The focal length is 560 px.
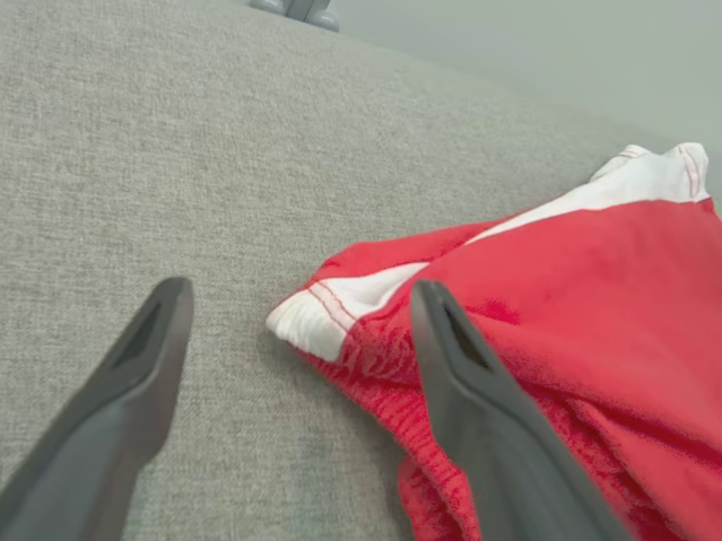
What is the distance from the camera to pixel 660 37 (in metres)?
0.760

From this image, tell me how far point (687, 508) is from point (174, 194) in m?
0.163

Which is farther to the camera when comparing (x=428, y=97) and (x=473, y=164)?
(x=428, y=97)

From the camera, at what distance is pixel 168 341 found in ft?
0.278

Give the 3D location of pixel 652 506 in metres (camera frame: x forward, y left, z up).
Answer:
(0.143, -0.071, -0.058)

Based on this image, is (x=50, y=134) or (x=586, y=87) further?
(x=586, y=87)

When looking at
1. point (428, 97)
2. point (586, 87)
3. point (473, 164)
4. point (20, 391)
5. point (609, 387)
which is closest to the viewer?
point (20, 391)

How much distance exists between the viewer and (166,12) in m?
0.244

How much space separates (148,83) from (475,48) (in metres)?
0.583

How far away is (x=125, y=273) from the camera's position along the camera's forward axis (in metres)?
0.149

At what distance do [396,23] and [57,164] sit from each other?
1.851 ft

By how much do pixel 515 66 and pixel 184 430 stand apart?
2.362 feet

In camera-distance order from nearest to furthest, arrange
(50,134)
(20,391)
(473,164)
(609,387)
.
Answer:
(20,391) → (609,387) → (50,134) → (473,164)

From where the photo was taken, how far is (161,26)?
0.771 ft

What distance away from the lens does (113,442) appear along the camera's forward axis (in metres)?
0.067

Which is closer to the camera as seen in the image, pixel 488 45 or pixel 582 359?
pixel 582 359

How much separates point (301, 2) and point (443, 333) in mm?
590

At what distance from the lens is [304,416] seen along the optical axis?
15.2 cm

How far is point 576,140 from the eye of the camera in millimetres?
365

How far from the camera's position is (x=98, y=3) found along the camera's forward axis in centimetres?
22.5

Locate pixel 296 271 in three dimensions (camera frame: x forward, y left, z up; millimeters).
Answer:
(181, 21, 0)

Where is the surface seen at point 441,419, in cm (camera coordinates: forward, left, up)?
(9.0, -1.2, -2.3)

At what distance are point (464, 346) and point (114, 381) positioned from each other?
0.055 meters
